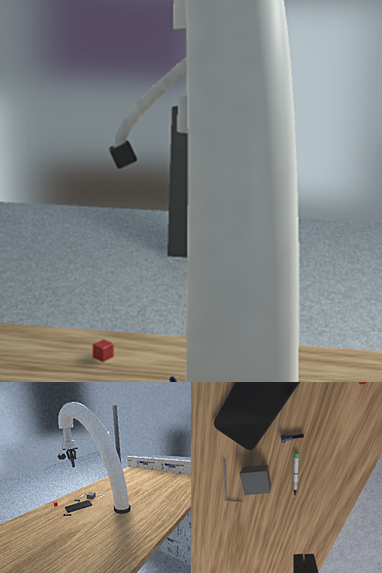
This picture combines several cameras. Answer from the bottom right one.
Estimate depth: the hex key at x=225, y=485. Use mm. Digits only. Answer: 330
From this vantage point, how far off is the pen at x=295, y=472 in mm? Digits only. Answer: 313
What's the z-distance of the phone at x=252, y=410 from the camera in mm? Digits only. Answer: 270
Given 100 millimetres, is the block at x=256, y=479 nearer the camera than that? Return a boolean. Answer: false
